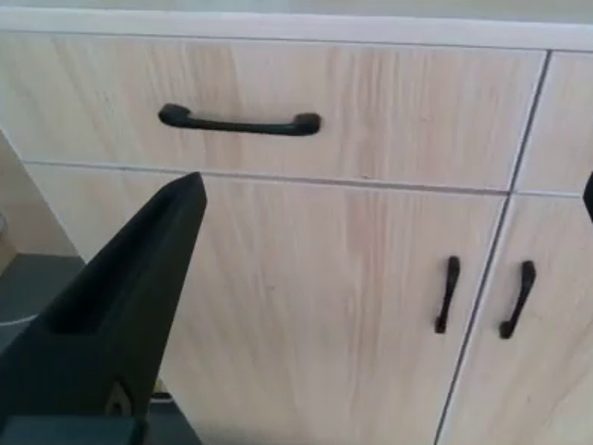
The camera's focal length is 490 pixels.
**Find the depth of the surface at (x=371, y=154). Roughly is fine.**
360 millimeters

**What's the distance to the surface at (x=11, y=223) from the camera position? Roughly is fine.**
1441 millimeters

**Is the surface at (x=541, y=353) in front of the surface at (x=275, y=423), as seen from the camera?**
yep

